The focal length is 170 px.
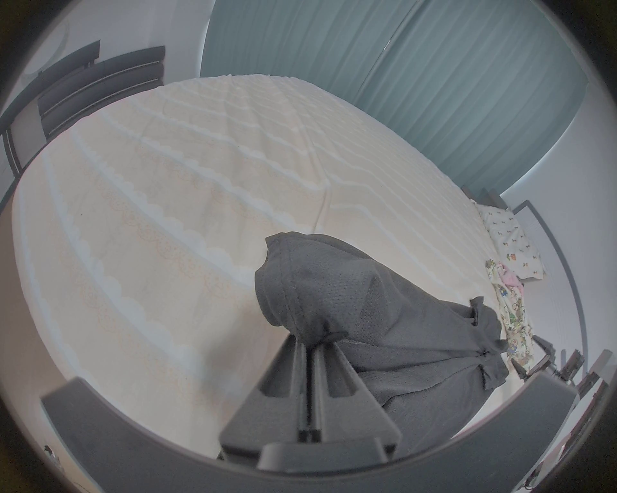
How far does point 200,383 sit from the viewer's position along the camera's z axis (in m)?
0.082

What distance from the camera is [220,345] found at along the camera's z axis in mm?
101

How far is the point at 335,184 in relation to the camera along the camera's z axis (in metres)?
0.252

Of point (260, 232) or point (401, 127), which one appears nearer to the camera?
point (260, 232)

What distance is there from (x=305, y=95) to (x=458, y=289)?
2.727 feet

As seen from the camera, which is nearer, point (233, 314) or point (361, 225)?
point (233, 314)

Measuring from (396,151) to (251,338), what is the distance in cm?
74.8

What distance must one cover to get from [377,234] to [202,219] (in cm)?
21.9

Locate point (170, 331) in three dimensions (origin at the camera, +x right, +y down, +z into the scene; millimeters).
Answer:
(-99, 61, 90)

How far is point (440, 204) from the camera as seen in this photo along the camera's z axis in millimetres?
470

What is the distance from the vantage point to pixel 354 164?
1.052 feet

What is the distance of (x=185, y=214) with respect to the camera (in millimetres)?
139

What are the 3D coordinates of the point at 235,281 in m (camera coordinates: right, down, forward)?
(-0.060, 0.029, 0.129)

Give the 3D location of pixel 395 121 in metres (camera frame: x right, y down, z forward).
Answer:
(0.703, -1.015, 1.057)

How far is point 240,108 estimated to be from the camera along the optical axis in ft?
0.935

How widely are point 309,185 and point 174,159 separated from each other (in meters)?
0.185

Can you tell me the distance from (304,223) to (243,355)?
0.141 m

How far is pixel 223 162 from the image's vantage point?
189 mm

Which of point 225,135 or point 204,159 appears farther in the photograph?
point 225,135

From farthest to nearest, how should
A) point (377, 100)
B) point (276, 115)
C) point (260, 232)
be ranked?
point (377, 100) → point (276, 115) → point (260, 232)

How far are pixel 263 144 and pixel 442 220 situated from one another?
48.9 cm

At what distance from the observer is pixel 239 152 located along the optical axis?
0.209 metres

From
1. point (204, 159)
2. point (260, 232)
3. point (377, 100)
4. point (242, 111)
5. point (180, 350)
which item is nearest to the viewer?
point (180, 350)
